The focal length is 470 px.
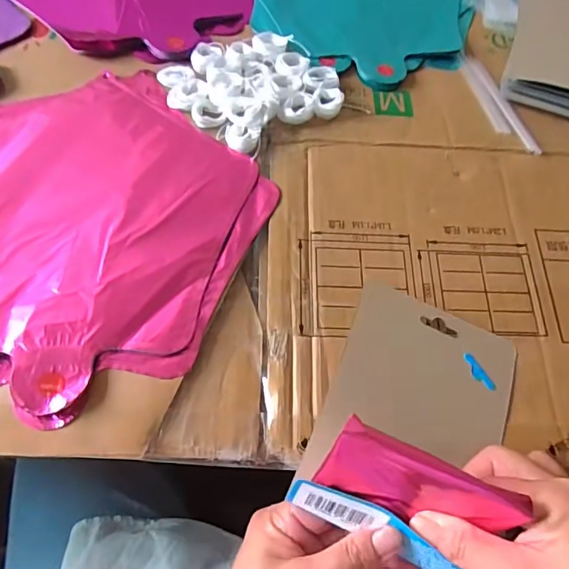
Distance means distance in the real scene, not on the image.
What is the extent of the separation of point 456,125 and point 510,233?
10.9 centimetres

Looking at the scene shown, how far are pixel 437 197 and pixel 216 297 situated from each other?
0.191 meters

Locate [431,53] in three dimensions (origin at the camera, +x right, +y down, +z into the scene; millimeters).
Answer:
(139, -218, 444)

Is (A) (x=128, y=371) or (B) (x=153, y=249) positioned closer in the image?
(A) (x=128, y=371)

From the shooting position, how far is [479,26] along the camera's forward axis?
0.477 metres

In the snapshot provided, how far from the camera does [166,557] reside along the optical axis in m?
0.385

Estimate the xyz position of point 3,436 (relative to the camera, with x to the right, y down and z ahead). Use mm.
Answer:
(-163, 88, 273)

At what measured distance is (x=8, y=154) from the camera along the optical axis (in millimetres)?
359

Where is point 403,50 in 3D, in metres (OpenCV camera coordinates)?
(0.112, -0.220, 0.441)

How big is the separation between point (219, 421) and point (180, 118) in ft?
0.813

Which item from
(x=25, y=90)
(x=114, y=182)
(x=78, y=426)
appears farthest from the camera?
(x=25, y=90)

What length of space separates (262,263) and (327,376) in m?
0.092

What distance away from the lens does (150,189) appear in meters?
0.350

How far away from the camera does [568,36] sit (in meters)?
0.465

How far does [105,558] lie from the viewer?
39.4 centimetres

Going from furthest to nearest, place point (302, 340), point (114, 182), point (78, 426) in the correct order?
point (114, 182) > point (302, 340) > point (78, 426)

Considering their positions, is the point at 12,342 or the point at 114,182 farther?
the point at 114,182

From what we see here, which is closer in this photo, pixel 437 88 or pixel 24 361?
pixel 24 361

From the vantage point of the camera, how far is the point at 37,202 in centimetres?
34.1

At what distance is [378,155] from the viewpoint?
386 millimetres

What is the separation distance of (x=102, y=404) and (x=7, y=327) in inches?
3.09

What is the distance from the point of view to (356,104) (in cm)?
40.7

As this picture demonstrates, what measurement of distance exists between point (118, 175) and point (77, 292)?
0.322 ft
